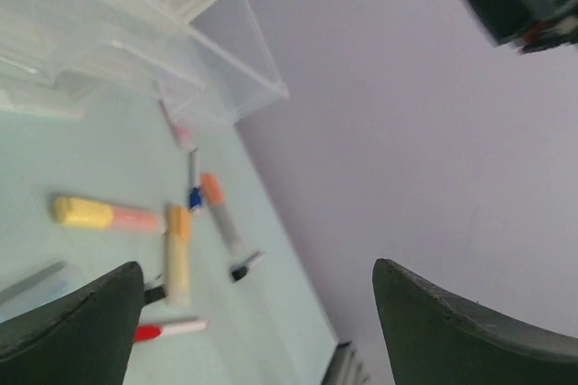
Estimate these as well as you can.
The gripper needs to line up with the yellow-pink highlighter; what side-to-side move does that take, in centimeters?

Left 13.0 centimeters

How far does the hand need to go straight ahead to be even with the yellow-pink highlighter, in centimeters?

Approximately 13.3 centimeters

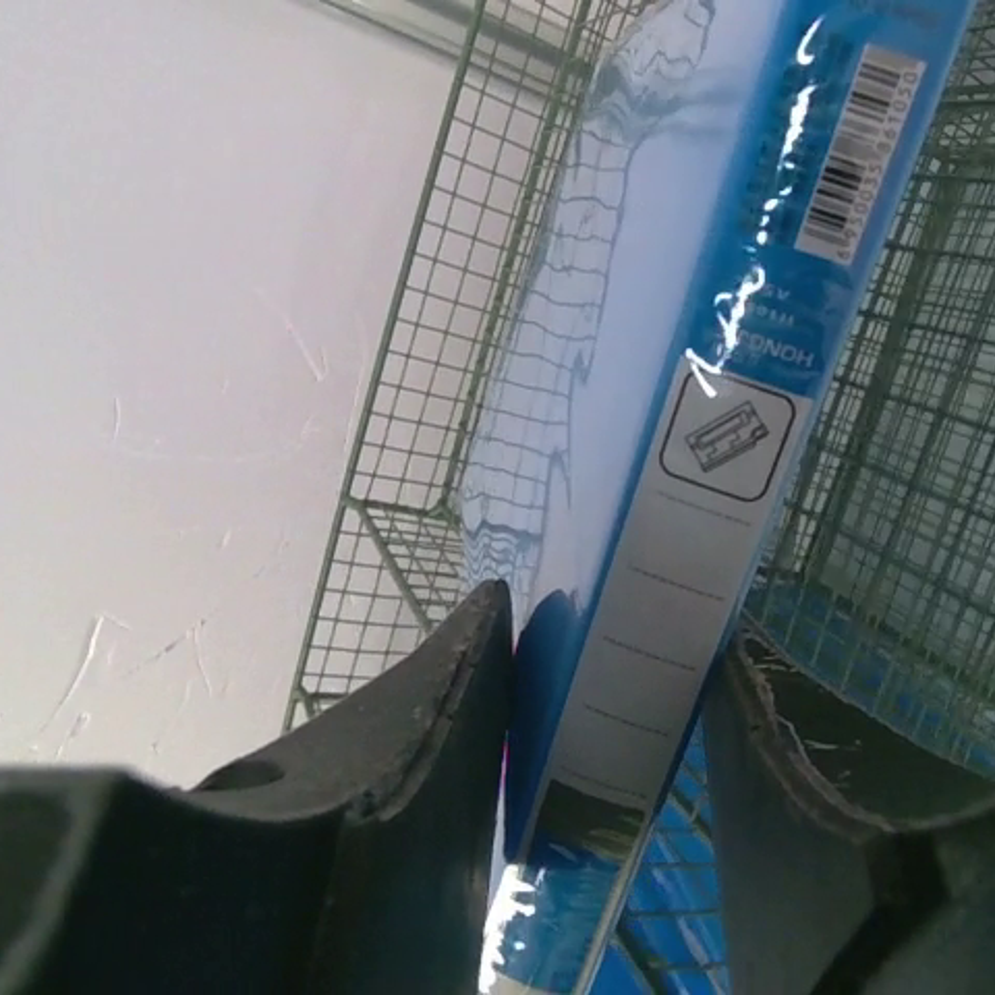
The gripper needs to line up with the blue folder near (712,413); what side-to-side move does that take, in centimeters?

Right 1.2 centimeters

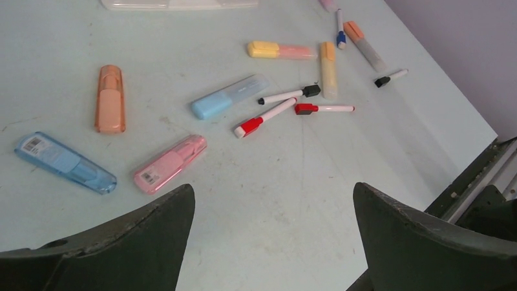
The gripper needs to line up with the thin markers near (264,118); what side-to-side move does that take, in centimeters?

Left 1.2 centimeters

